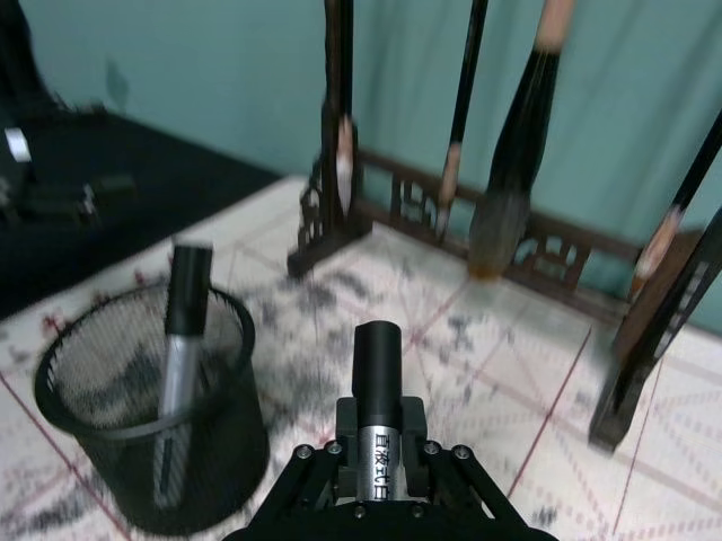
(1) Measure how much further back the point at <475, 94> is relative to the pen holder near <220, 452>. In m, please.
Solution: approximately 0.167m
(2) camera to the marker near <378, 361> distance pls
In m, please.
Solution: approximately 0.166m
(3) How much distance separates the camera from the brush rack near <340, 215>? In m, please.
Solution: approximately 0.377m
